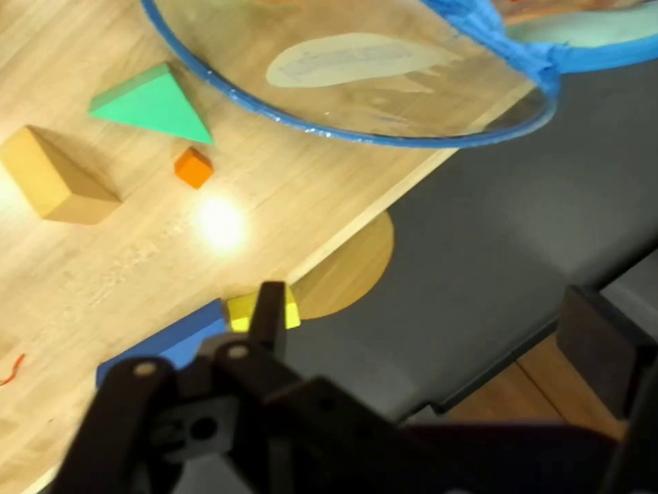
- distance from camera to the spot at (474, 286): 235.7 cm
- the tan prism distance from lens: 41.3 cm
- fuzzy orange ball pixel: Not in this picture
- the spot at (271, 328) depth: 12.7 cm
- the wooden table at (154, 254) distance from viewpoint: 53.1 cm
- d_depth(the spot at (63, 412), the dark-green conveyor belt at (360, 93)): Can't see any dark-green conveyor belt
